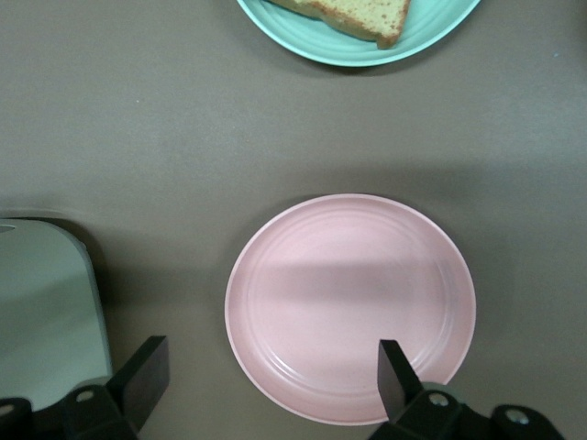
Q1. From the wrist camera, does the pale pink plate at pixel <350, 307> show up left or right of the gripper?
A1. Right

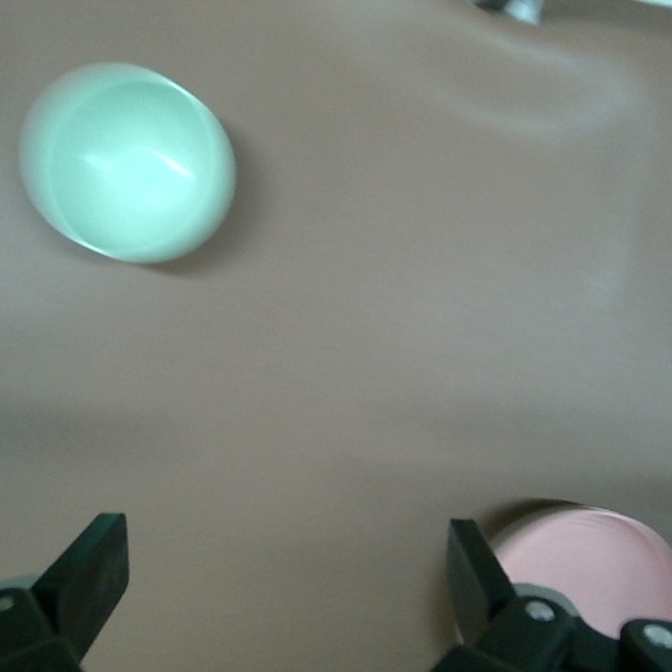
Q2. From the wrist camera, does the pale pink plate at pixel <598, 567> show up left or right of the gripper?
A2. Right

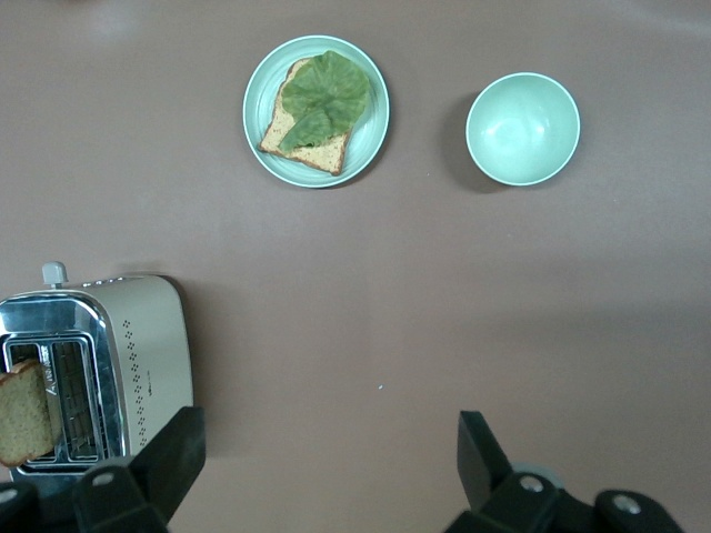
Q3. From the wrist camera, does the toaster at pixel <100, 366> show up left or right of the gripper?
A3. Left

